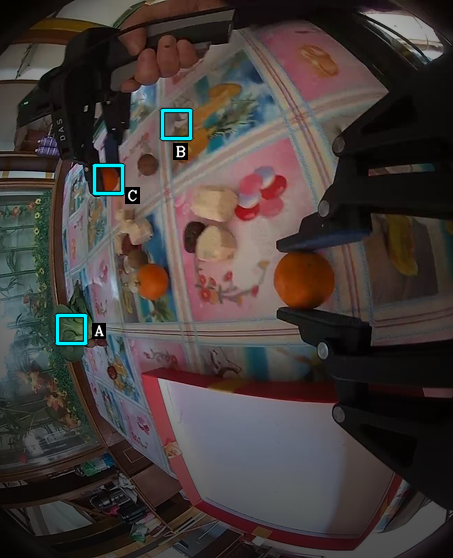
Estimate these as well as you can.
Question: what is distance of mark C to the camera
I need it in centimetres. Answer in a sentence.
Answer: It's about 18.9 centimetres away.

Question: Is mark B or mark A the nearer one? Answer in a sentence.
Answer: Mark B is in front.

